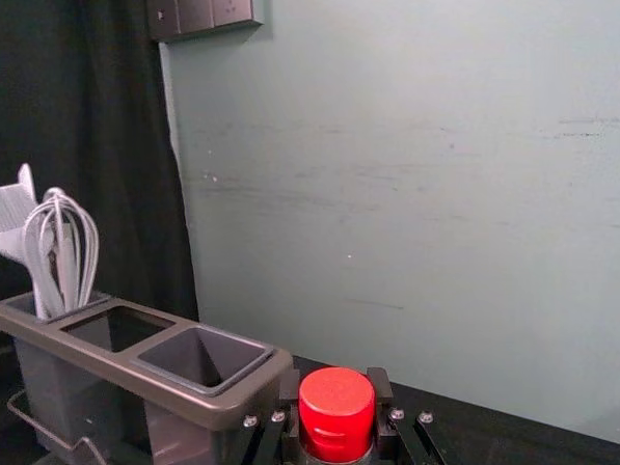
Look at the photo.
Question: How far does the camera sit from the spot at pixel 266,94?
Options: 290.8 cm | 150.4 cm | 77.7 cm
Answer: 77.7 cm

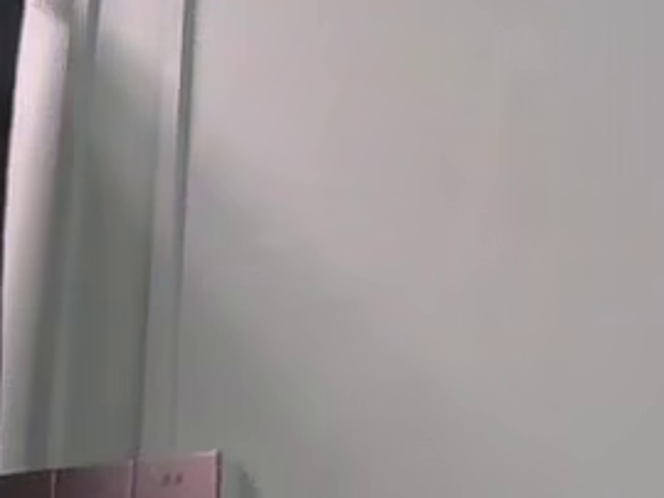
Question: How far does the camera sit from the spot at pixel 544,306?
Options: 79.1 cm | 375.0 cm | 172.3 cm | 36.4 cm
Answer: 79.1 cm

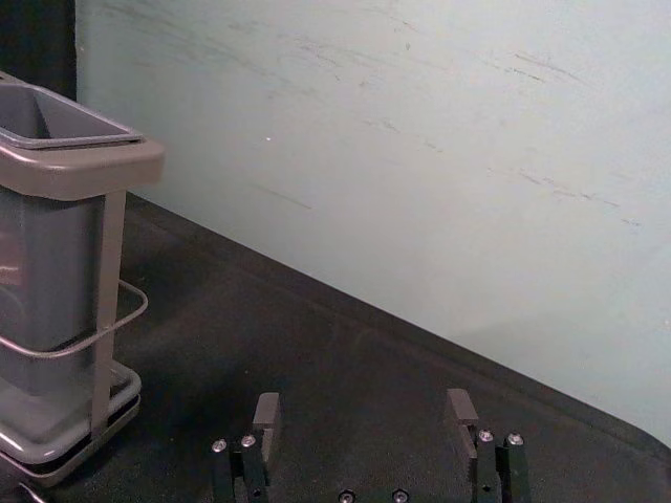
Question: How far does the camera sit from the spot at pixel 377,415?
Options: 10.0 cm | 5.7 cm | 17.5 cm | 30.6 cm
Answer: 30.6 cm

